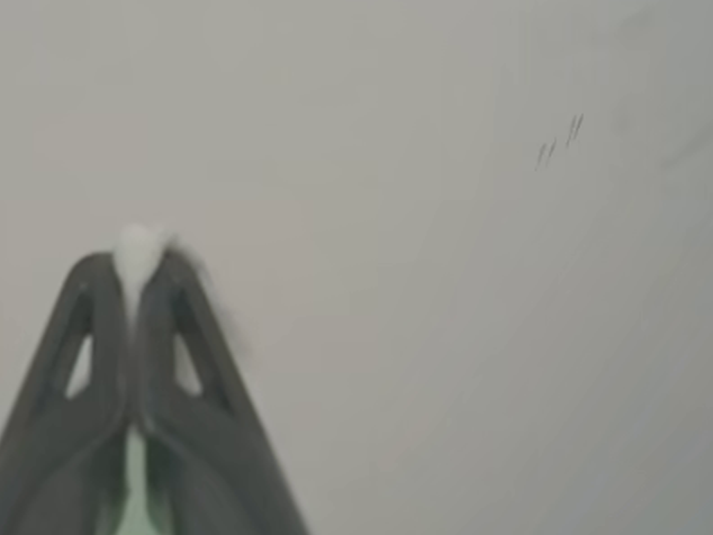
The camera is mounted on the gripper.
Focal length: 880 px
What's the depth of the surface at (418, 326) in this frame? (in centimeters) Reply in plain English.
The estimated depth of the surface at (418, 326) from the camera is 59.0 centimeters.

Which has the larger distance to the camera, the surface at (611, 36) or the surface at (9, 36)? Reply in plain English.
Measured from the camera, the farther of the surface at (611, 36) and the surface at (9, 36) is the surface at (611, 36).

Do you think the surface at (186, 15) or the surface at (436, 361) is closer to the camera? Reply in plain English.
Weighing the surface at (186, 15) against the surface at (436, 361) for camera distance, the nearer is the surface at (186, 15).

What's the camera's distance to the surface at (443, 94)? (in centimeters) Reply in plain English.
The scene depth at the surface at (443, 94) is 54.7 centimeters.

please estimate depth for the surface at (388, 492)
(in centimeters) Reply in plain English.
The range from the camera to the surface at (388, 492) is 61.7 centimeters.

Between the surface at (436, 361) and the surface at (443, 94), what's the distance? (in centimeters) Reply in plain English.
The estimated distance from the surface at (443, 94) to the surface at (436, 361) is 17.2 centimeters.

